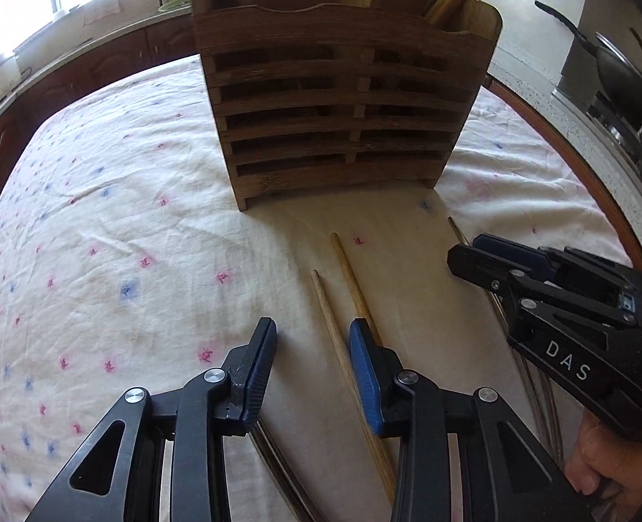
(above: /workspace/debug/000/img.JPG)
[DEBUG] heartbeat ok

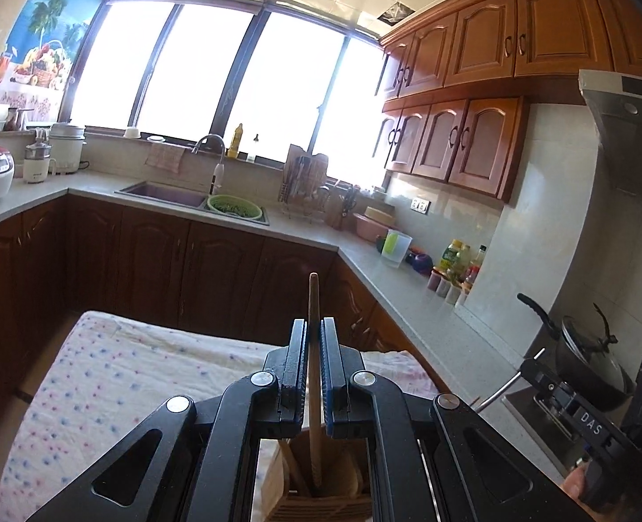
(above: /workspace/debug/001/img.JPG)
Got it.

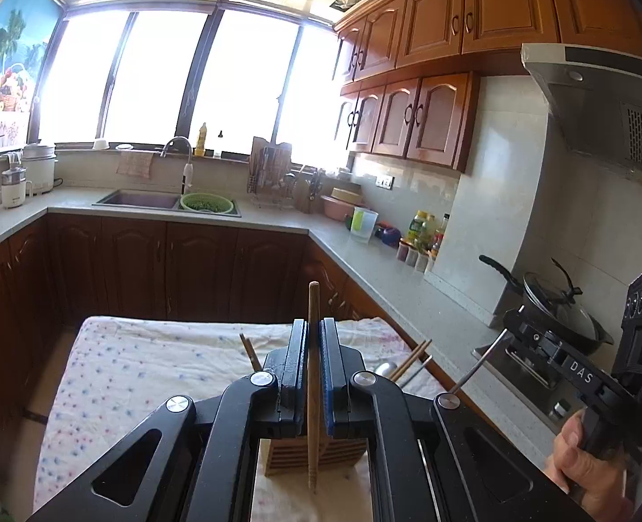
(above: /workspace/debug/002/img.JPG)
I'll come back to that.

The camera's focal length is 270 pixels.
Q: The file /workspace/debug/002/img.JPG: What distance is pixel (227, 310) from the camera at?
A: 141.6 cm
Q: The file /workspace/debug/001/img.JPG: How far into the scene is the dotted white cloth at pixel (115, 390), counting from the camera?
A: 29.5 cm
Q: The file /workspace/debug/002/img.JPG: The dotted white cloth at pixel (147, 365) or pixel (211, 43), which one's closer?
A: the dotted white cloth at pixel (147, 365)
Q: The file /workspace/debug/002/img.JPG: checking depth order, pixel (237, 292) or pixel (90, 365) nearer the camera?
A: pixel (90, 365)
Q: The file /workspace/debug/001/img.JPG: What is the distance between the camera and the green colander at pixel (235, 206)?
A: 136.8 cm
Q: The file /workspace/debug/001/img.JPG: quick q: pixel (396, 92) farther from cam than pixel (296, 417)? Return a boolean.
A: true
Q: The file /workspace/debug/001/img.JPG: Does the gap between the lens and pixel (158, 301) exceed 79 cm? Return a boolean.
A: true
